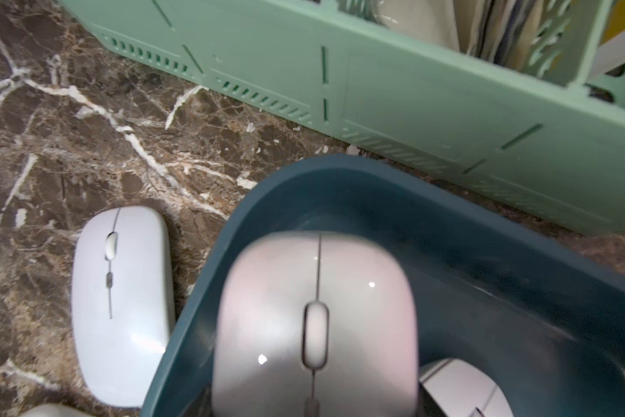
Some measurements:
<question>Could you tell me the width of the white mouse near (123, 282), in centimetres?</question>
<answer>About 6.0 cm across.</answer>
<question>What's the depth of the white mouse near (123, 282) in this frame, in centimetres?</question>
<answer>It's about 16.3 cm away.</answer>
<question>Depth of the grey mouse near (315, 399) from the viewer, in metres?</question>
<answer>Close to 0.077 m.</answer>
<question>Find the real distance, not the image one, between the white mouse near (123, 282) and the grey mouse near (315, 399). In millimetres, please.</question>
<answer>Roughly 137 mm in a straight line.</answer>
